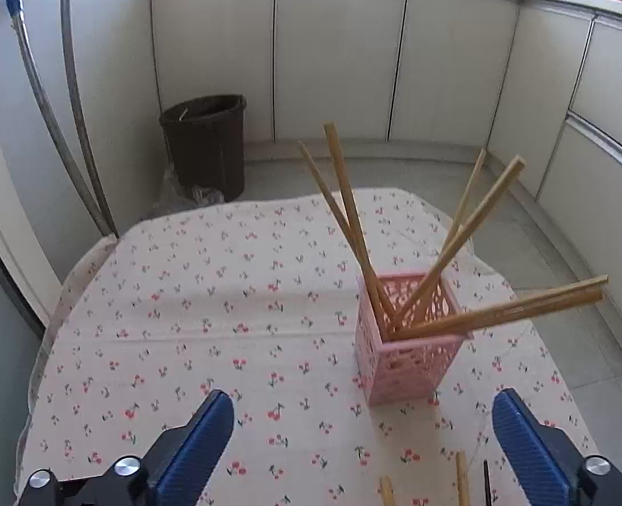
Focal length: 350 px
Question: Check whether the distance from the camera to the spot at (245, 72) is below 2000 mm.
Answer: yes

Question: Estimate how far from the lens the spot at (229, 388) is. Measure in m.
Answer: The depth is 0.316 m.

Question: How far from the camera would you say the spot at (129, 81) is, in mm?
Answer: 827 mm from the camera.

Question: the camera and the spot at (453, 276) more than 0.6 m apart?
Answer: no

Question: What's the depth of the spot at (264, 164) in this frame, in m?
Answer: Roughly 1.244 m.

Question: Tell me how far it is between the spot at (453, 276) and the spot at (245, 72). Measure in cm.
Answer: I get 95.6 cm.

